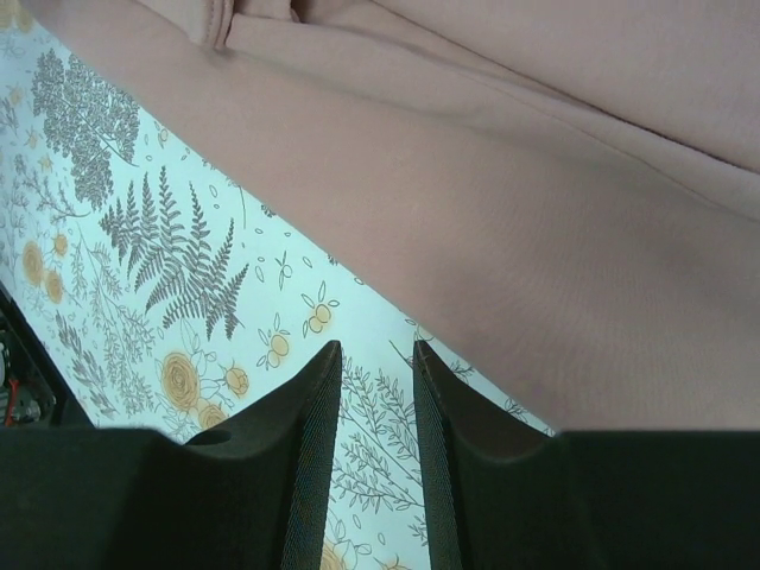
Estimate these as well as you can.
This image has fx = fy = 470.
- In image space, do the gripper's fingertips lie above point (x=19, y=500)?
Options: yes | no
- yes
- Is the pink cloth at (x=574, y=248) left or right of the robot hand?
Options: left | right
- right
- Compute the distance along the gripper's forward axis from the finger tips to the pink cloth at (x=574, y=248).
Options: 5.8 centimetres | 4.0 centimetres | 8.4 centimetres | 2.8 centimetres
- 4.0 centimetres
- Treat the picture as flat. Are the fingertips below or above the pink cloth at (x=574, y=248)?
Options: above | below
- below
